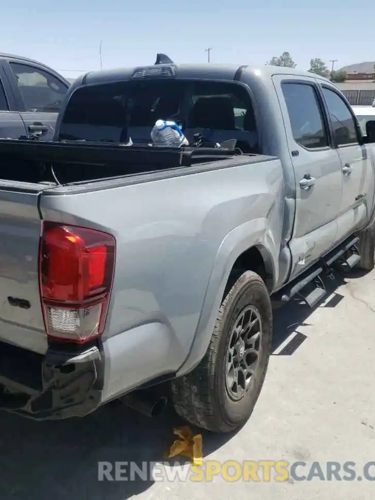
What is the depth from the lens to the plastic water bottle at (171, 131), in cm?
349.0
